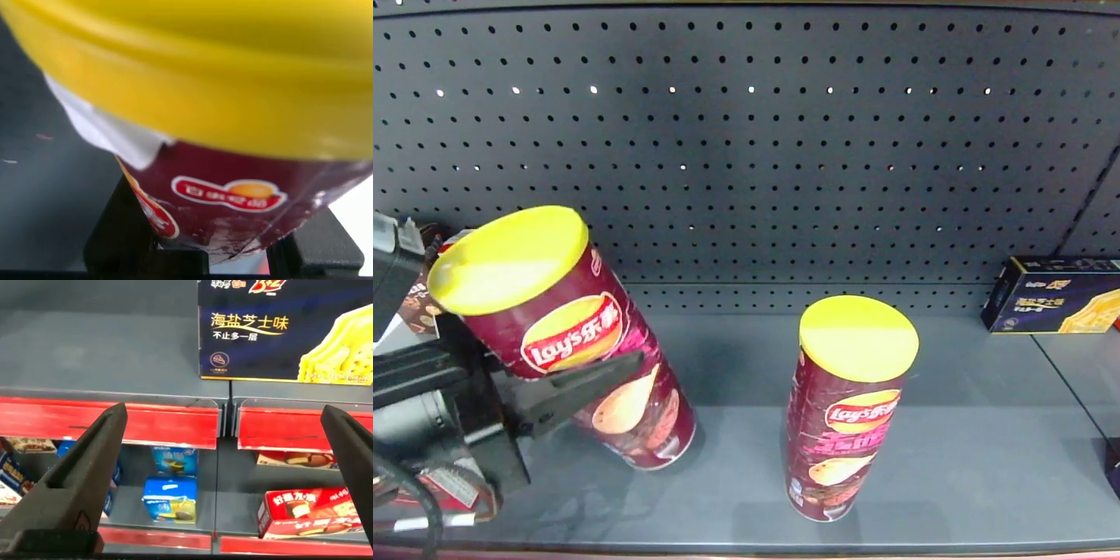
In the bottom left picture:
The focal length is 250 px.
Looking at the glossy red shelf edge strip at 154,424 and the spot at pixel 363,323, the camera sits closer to the spot at pixel 363,323.
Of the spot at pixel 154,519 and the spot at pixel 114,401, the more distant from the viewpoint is the spot at pixel 154,519.
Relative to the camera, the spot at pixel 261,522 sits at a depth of 0.525 m.
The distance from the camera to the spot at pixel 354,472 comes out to 0.092 m.
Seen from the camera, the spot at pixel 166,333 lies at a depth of 0.295 m.
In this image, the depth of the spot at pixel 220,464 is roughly 0.650 m.
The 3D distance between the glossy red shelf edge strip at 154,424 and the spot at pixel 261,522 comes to 0.401 m.
